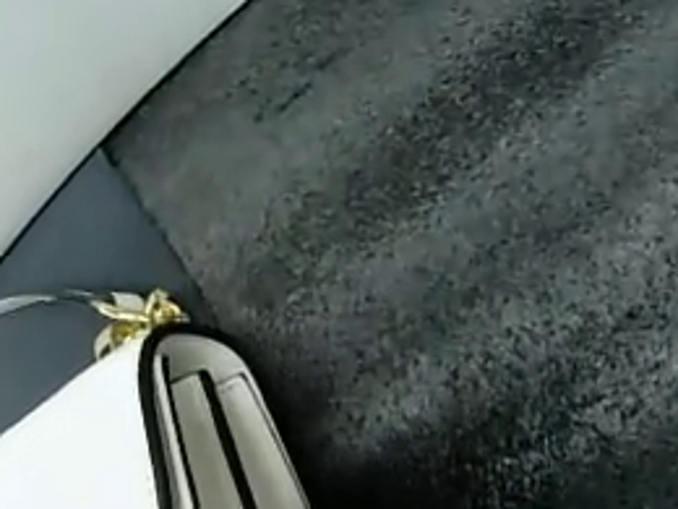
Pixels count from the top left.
Give the depth of the surface at (439,131) relative to the camera. (Unit: metres) Reply in plain English. Answer: I'd say 0.158 metres.
Depth order question: does the surface at (50,170) come after the surface at (449,476) going away from the camera? Answer yes or no. Answer: yes
How far from the camera would you say the surface at (473,387) is, in metres? Reply in plain English. Answer: Approximately 0.138 metres.
Range to the surface at (413,283), in metres? Reply in plain English. Answer: 0.151 metres, roughly.
Give me the depth of the surface at (228,116). (Unit: metres) Reply in plain English. Answer: Roughly 0.189 metres.
